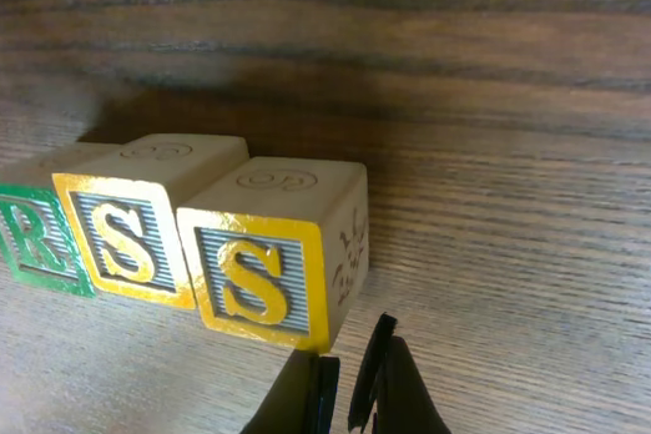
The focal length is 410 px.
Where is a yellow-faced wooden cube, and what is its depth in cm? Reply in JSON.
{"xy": [273, 226], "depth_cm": 7.3}
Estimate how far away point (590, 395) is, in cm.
10.1
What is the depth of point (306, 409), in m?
0.062
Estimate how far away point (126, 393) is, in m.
0.184
